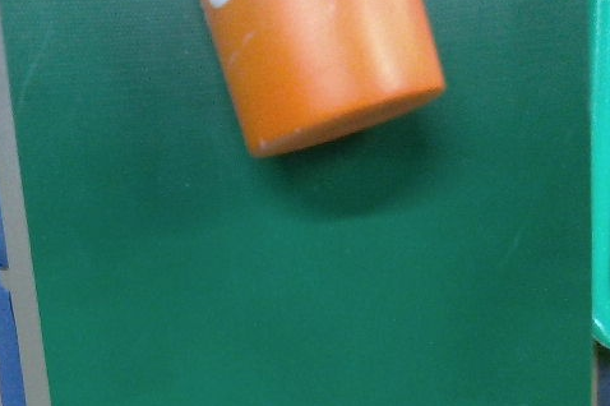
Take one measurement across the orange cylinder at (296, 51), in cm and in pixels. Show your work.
Real size ≈ 4.5 cm
Endpoints: (224, 72), (426, 14)
Size in pixels = sqrt((426 - 224)^2 + (72 - 14)^2) = 210 px
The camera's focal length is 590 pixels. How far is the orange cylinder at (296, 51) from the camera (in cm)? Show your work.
Distance from the camera = focal length * real size / size in pixels = 590 * 4.5 / 210 = 12.6 cm
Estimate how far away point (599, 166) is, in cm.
19.6
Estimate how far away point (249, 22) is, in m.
0.123
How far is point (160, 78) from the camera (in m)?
0.154
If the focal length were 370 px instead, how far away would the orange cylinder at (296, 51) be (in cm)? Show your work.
Distance from the camera = focal length * real size / size in pixels = 370 * 4.5 / 210 = 7.9 cm
